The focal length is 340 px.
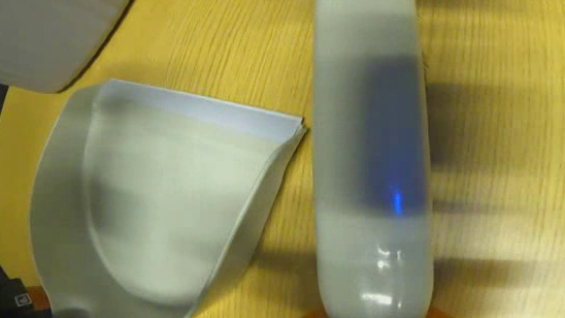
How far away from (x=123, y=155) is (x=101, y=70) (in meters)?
0.113

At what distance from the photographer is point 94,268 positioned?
22.3cm

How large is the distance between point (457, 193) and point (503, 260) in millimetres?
43

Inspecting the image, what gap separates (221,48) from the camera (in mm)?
204

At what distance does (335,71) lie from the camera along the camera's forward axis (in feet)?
0.327

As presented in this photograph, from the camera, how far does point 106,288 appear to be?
210 mm

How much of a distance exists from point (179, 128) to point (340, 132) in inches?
5.48

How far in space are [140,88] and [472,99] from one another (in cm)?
22.3

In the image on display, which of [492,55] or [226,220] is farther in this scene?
[226,220]

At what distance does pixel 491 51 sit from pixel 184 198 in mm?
196

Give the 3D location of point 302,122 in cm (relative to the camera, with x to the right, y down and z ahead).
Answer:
(1.0, -2.1, 16.9)

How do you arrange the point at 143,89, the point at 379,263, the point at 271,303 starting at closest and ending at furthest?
the point at 379,263, the point at 271,303, the point at 143,89

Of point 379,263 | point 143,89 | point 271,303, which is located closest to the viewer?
point 379,263

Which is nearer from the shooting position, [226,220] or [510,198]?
[510,198]

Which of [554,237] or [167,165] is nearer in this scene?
[554,237]

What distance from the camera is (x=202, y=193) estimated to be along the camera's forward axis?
192 millimetres

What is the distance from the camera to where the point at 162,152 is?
21.1 centimetres

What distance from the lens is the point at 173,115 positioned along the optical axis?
0.692ft

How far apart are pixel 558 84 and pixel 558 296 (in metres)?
0.120

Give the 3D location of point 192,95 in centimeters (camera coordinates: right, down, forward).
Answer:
(-6.0, -4.6, 20.7)

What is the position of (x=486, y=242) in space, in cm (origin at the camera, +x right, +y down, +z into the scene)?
(9.0, 4.2, 12.3)

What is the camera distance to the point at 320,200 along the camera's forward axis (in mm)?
100

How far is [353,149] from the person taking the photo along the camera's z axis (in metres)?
0.094
